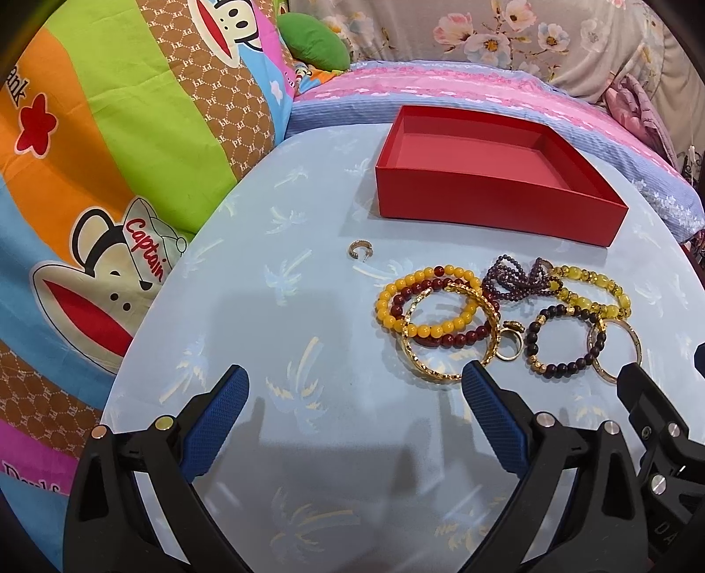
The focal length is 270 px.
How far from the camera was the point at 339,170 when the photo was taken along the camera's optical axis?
30.5 centimetres

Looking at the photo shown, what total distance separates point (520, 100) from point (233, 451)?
82.3 cm

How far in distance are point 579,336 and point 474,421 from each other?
0.329 ft

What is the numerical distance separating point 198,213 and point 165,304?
13.5 cm

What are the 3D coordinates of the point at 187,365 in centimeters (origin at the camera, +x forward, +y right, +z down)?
(16.0, -11.7, 5.6)

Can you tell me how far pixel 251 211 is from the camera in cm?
27.0

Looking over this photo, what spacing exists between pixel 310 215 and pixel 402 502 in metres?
0.238

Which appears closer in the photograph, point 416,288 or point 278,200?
point 416,288

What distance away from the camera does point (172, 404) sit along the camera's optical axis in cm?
14.1

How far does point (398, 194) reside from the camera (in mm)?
212

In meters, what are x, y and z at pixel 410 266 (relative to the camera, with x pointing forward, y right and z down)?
(0.194, 0.042, -0.015)

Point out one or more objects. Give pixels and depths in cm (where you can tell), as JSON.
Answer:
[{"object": "table", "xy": [309, 331], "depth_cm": 17.0}, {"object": "yellow stone bracelet", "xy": [591, 300]}, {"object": "empty red box", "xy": [494, 194], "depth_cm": 18.7}, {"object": "thin gold bangle", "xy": [615, 348]}, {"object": "dark bead bracelet", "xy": [564, 368]}, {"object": "purple bead strand", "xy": [511, 282]}]

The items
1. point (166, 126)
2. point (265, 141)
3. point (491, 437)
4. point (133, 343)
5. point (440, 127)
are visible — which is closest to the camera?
point (491, 437)

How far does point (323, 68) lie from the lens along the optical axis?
709 mm

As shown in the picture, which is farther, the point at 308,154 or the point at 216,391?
the point at 308,154

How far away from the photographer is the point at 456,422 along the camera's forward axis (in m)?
0.122

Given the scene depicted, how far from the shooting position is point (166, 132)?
220 millimetres

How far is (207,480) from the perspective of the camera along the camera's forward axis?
0.109m
